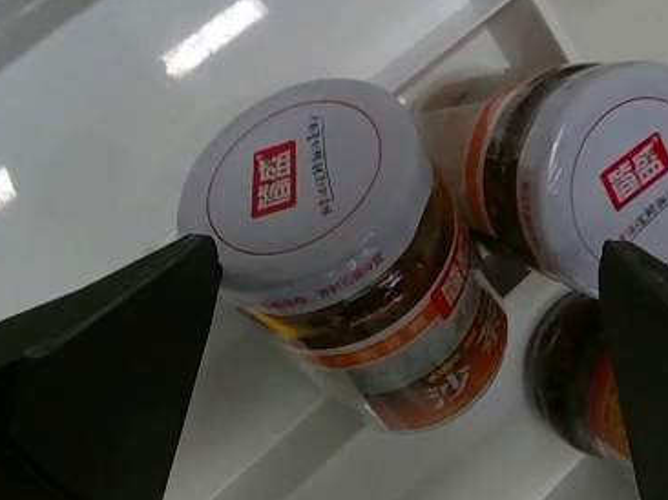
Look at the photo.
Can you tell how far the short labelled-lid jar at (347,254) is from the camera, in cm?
14.9 cm.
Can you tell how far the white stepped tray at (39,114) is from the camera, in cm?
20.9 cm.
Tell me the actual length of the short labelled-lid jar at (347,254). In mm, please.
104 mm.
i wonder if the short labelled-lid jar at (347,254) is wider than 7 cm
No.
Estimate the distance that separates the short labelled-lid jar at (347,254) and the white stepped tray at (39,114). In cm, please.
11.9 cm.
